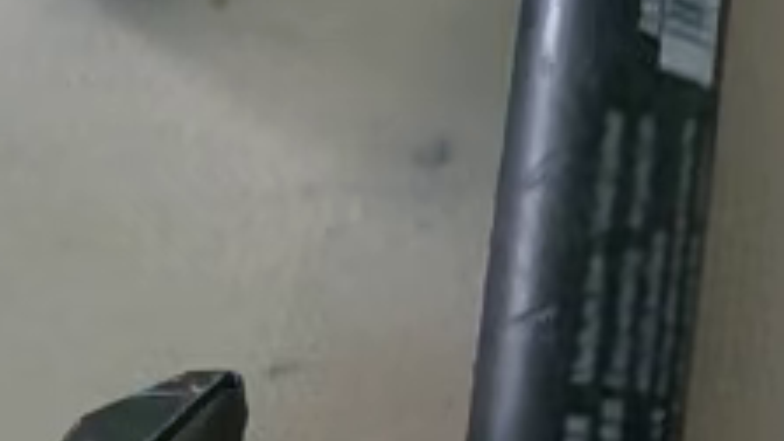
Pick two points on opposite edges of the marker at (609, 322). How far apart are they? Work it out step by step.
Real size ≈ 1.7 cm
Edges: (479, 306), (695, 334)
Size in the image = sqrt((695 - 479)^2 + (334 - 306)^2) = 218 px
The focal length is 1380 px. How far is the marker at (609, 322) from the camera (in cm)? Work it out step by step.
Depth = focal length * real size / size in the image = 1380 * 1.7 / 218 = 10.8 cm
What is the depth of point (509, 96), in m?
0.11
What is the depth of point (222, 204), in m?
0.12
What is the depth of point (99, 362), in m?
0.12
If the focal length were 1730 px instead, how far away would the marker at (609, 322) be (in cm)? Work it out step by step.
Depth = focal length * real size / size in the image = 1730 * 1.7 / 218 = 13.5 cm
